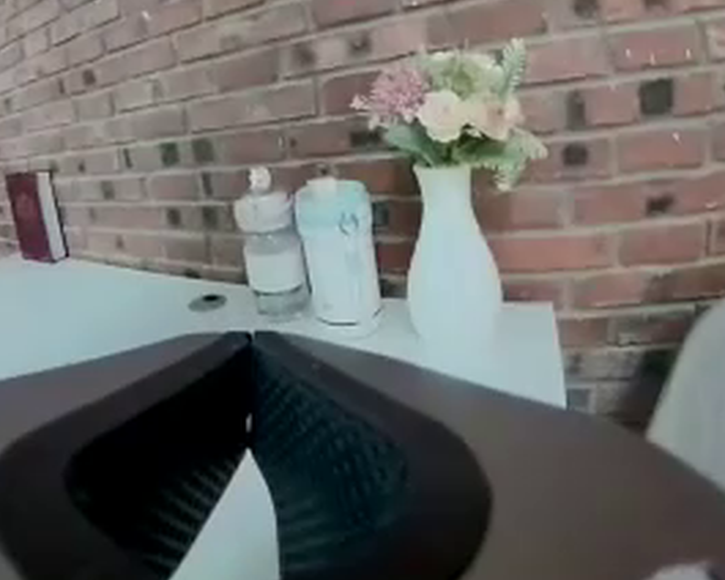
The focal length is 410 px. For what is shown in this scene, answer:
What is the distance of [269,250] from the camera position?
51.4 centimetres

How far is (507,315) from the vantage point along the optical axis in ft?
1.706

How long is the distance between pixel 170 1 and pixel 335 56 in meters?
0.301

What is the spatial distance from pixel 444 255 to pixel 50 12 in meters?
0.876

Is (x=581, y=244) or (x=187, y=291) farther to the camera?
(x=187, y=291)

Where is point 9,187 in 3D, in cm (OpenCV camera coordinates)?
(-83.6, -18.3, 74.4)

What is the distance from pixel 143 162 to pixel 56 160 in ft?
0.966

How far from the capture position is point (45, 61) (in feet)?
1.985

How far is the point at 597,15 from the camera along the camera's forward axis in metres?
0.384

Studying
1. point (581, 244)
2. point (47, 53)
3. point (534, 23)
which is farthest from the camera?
point (47, 53)

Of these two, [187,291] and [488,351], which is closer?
[488,351]

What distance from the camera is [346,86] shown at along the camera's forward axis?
1.616 ft

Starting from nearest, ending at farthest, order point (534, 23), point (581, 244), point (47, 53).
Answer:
point (534, 23), point (581, 244), point (47, 53)

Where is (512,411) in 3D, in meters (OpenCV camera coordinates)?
(0.031, 0.026, 0.092)

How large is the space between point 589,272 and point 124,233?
0.792 m

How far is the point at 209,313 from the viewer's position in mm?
602

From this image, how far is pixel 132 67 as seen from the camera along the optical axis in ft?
1.831

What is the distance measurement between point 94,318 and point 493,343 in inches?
22.22

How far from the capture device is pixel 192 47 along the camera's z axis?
514 millimetres

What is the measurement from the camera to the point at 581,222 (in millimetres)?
506

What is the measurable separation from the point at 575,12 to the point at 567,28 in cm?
2.1

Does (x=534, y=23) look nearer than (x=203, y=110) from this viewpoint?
Yes

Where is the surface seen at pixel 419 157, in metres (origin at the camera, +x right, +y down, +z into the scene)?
(0.062, -0.130, 0.414)
